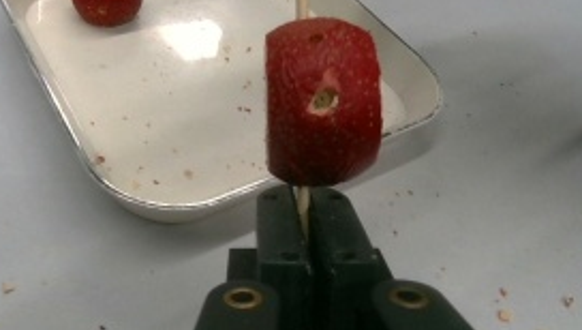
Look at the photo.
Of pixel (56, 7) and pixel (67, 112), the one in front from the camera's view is pixel (67, 112).
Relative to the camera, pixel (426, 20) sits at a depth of 27.9 cm.
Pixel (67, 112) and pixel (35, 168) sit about 2.2 cm from each other.
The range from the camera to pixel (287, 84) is 7.8 cm.
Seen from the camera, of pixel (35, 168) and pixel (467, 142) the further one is pixel (467, 142).
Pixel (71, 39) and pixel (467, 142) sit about 17.6 cm from each other.
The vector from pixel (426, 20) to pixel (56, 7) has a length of 19.7 cm.
